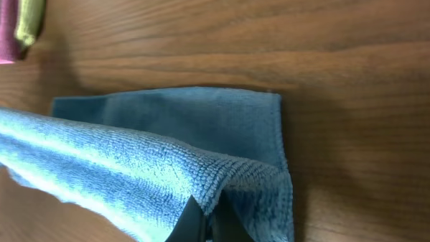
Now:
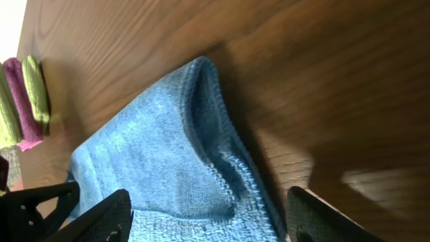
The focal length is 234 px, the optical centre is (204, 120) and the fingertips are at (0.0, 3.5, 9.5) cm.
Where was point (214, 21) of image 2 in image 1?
[299, 27]
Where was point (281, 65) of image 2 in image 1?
[354, 87]
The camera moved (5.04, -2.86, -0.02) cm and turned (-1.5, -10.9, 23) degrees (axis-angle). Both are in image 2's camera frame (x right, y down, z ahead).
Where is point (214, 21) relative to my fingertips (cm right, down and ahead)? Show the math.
Same point in image 1: (299, 27)
Lens distortion: small
Corrected for the turn = (299, 27) rotated by (1.5, 10.9, -23) degrees = (304, -31)
Shift in x = 304 - 214 = 90 px
Pixels from centre = 304 - 204 = 100 px
Depth = (focal length * move right - pixels from centre * move ahead) / shift = (234 * 5.04 - 100 * (-0.02)) / 90 = (1179.36 - (-2)) / 90 = 1181.36 / 90 = 13.1 cm
Right of the camera = (x - centre x) * depth / focal length = (214 - 204) * 13.1 / 234 = 0.6 cm
Down from the camera = (y - centre y) * depth / focal length = (21 - 120) * 13.1 / 234 = -5.5 cm
From the fingertips = (right, down, depth) - fingertips = (0.6, -5.5, 13.1) - (0.0, 3.5, 9.5) = (0.6, -9.0, 3.6) cm
If I closed now, would that point be between the fingertips? no
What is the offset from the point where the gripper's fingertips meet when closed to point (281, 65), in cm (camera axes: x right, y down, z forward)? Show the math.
Same point in image 1: (354, 87)
Lens distortion: small
Corrected for the turn = (354, 87) rotated by (1.5, 10.9, -23) degrees = (395, 1)
Shift in x = 395 - 281 = 114 px
Pixels from centre = 395 - 204 = 191 px
Depth = (focal length * move right - pixels from centre * move ahead) / shift = (234 * 5.04 - 191 * (-0.02)) / 114 = (1179.36 - (-3.82)) / 114 = 1183.18 / 114 = 10.4 cm
Right of the camera = (x - centre x) * depth / focal length = (281 - 204) * 10.4 / 234 = 3.4 cm
Down from the camera = (y - centre y) * depth / focal length = (65 - 120) * 10.4 / 234 = -2.4 cm
From the fingertips = (right, down, depth) - fingertips = (3.4, -2.4, 10.4) - (0.0, 3.5, 9.5) = (3.4, -5.9, 0.9) cm
If I closed now, would that point be between the fingertips? no
